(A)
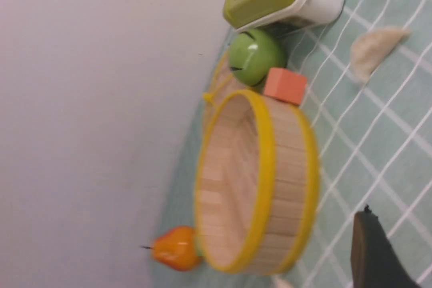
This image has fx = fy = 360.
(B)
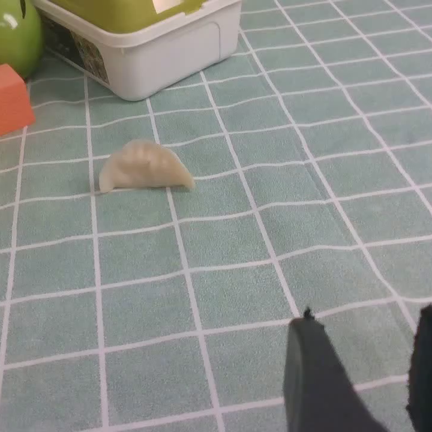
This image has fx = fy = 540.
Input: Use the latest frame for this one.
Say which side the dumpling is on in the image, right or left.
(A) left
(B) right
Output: A
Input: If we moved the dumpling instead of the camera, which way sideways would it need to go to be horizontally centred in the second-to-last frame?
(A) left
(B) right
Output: A
